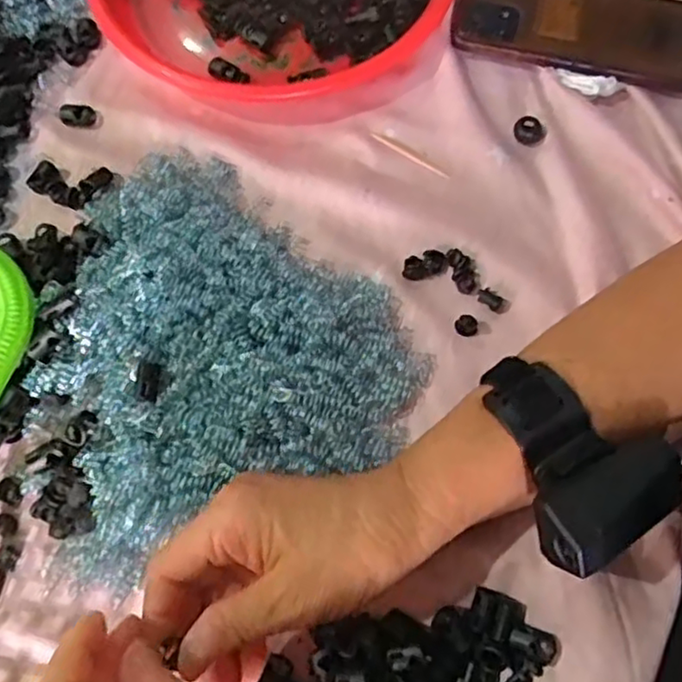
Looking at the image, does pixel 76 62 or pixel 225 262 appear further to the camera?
pixel 76 62

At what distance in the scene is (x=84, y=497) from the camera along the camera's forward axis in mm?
354

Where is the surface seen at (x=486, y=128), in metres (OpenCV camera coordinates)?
(0.095, -0.139, 0.418)

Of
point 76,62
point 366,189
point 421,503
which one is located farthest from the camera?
point 76,62

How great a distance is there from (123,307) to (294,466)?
0.417ft

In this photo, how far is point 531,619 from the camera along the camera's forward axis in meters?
0.324

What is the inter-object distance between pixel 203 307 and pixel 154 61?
6.83 inches

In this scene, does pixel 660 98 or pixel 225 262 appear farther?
pixel 660 98

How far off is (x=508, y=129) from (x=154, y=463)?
11.58 inches

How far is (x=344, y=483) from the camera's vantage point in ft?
1.004

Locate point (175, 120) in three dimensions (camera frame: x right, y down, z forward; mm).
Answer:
(-108, -144, 428)

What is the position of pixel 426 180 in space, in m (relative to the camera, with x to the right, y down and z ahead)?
(0.054, -0.102, 0.412)

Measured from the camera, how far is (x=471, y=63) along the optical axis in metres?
0.436

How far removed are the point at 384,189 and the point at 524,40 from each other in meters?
0.146

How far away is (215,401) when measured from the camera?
34.9 centimetres

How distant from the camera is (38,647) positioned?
344 millimetres

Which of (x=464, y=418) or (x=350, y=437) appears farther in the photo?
(x=350, y=437)

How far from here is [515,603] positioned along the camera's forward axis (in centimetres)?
32.8

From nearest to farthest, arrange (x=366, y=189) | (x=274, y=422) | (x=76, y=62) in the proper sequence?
(x=274, y=422)
(x=366, y=189)
(x=76, y=62)

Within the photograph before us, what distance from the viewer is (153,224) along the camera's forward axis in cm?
39.0

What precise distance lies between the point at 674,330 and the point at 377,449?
0.162 m

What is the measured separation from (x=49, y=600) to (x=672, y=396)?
324 mm

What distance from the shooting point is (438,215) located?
1.306 ft
